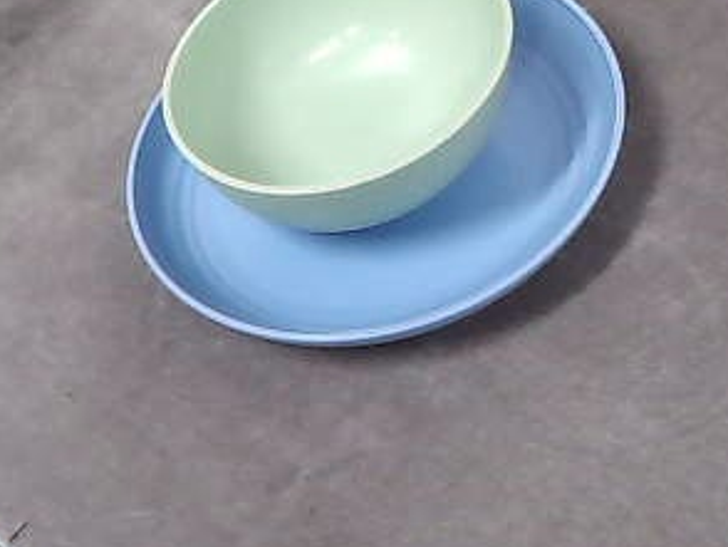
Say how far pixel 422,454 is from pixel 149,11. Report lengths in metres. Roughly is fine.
About 0.29m.

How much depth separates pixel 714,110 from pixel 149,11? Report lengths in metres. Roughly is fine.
About 0.11m.

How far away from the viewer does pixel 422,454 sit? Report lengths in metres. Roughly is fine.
About 0.39m.

